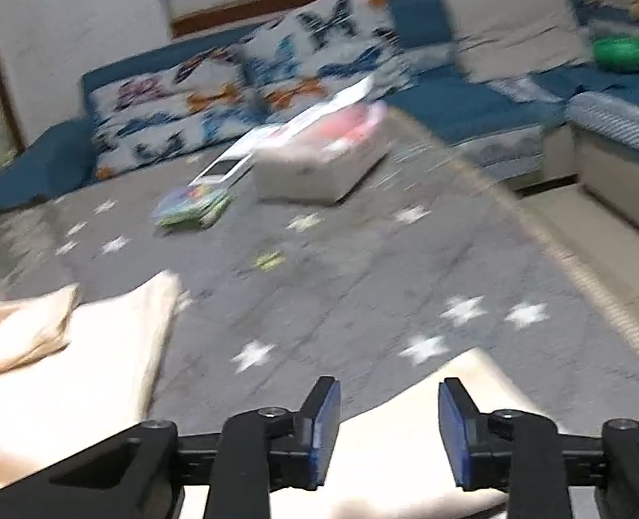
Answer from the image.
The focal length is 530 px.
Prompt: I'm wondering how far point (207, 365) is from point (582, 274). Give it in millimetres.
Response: About 239 millimetres.

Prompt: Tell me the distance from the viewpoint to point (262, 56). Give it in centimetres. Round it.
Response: About 194 centimetres.

